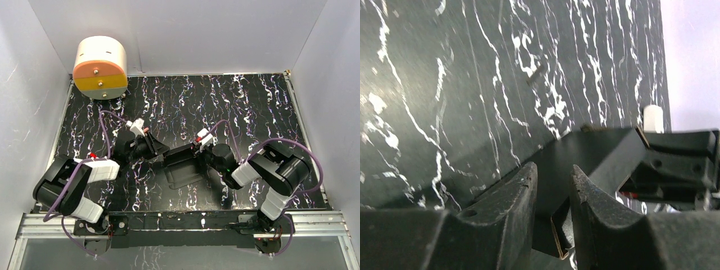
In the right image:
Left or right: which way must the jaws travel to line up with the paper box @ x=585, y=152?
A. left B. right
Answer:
B
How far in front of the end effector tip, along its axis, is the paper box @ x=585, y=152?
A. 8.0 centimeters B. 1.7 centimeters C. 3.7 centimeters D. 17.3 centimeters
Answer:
C
